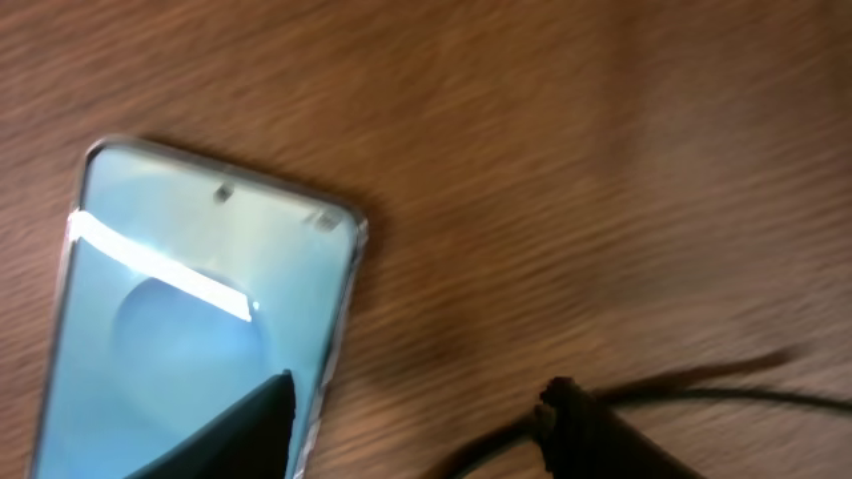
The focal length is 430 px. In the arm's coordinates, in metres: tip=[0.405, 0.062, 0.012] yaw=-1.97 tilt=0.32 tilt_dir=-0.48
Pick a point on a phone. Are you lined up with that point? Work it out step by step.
Phone: at (211, 258)
Going straight down, the gripper lands at: (419, 355)
Offset right in the image ~ -0.052 m
Offset up in the image ~ 0.028 m
Image right, in the arm's axes = (cos(yaw), sin(yaw)) = (cos(-1.97), sin(-1.97)) = (-0.389, -0.921)
Image up, in the arm's axes = (-sin(yaw), cos(yaw)) = (0.921, -0.389)
Move = offset right * image right + offset up * image up = -0.052 * (-0.389, -0.921) + 0.028 * (0.921, -0.389) = (0.046, 0.037) m
Goal = tip + move = (0.405, 0.062) + (0.046, 0.037) = (0.451, 0.099) m
Length of the move = sqrt(0.046**2 + 0.037**2) = 0.059 m
Lined up (within 0.02 m)? 0.059 >= 0.02, so no
